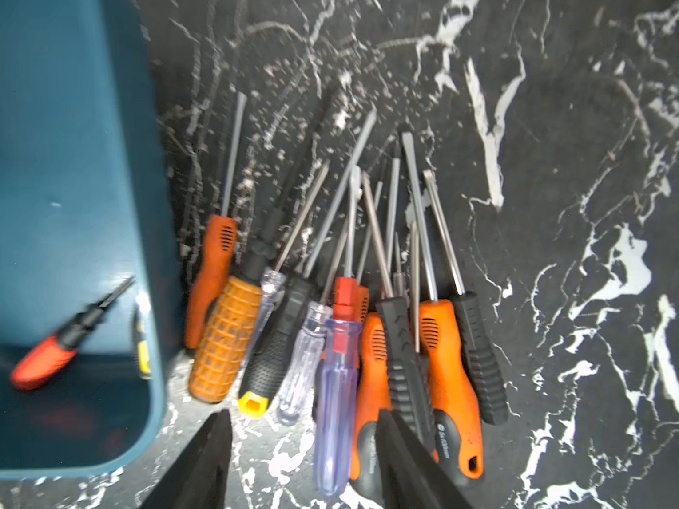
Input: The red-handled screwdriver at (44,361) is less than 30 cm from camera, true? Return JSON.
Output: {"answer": true}
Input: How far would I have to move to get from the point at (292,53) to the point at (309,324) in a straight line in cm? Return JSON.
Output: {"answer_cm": 15.5}
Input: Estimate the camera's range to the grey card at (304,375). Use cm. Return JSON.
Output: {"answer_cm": null}
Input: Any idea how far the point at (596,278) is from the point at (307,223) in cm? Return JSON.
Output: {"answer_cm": 17.6}
